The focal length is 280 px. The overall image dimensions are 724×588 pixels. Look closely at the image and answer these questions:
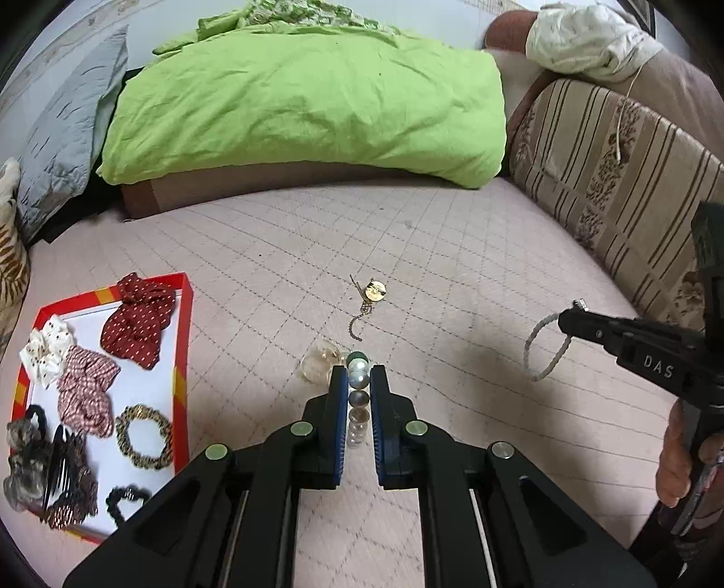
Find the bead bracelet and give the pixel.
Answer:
(541, 351)

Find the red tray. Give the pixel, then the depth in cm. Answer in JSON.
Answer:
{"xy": [183, 362], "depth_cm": 20.8}

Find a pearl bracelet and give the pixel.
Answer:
(356, 379)

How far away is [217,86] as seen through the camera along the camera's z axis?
262mm

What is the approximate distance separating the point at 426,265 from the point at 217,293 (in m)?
0.24

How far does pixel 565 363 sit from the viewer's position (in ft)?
0.79

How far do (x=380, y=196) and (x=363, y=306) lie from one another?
0.775 ft

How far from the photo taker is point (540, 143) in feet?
1.45

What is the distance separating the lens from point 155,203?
1.281 feet

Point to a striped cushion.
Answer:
[625, 181]

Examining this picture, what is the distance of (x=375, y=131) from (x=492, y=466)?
0.41 metres

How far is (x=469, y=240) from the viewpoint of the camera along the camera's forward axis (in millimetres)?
362

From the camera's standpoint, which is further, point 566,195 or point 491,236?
point 566,195

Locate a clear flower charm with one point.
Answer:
[321, 362]

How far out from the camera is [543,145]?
17.07 inches

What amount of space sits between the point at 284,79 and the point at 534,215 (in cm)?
49.8

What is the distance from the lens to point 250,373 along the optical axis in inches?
8.72

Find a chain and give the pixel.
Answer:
(373, 292)

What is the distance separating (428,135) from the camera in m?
0.36

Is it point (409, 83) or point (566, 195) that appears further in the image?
point (566, 195)

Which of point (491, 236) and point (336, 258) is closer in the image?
point (336, 258)

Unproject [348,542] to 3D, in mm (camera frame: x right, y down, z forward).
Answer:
(-7, 163, 137)

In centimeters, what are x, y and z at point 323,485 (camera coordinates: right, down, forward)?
(-1.0, 5.1, 6.5)
